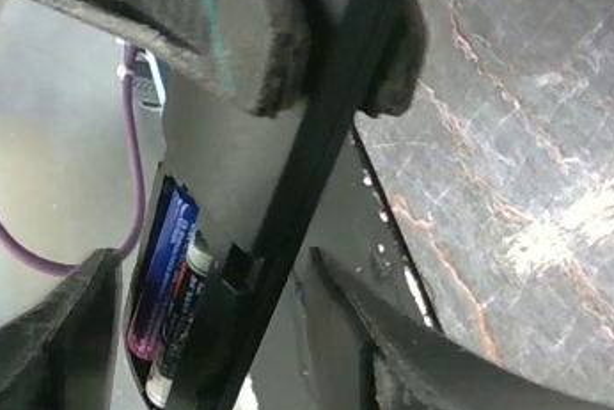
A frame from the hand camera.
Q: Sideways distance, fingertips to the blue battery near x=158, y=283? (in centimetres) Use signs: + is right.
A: -1.0
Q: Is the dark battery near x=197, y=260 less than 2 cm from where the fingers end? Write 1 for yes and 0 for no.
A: 0
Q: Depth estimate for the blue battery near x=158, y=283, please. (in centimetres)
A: 13.1
